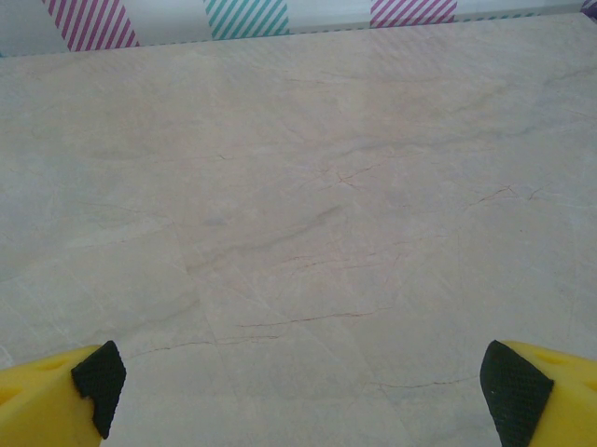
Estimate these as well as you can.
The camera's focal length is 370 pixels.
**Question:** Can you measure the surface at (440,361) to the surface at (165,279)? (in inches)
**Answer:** ~5.6 inches

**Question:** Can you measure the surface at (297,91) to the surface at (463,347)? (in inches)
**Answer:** ~9.2 inches

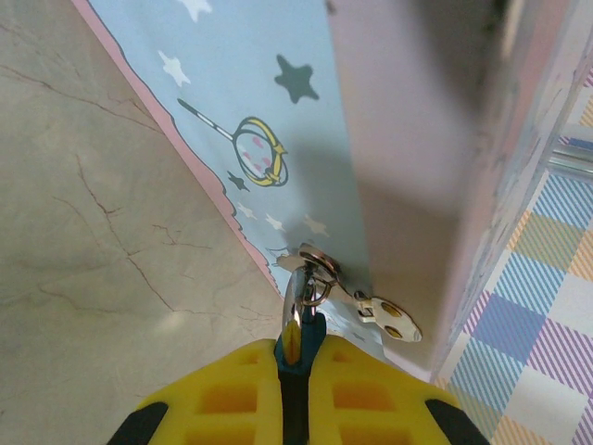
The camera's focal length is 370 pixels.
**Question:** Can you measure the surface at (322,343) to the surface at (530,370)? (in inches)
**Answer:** ~26.2 inches

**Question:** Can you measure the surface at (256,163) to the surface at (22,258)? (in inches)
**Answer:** ~2.1 inches

